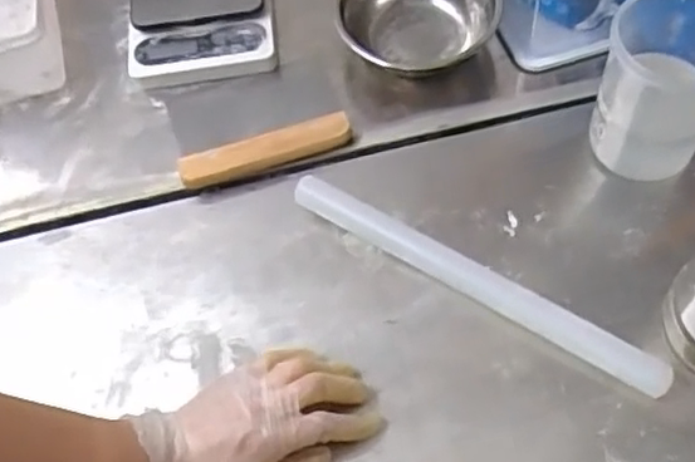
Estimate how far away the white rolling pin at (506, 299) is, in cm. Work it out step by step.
Edges: (295, 186), (670, 385)
Real size ≈ 33.1 cm
Size in pixels = √((670 − 295)² + (385 − 186)²) = 425 px
Focal length ≈ 790 px
Distance from the camera = focal length × real size / size in pixels = 790 × 33.1 / 425 = 61.5 cm
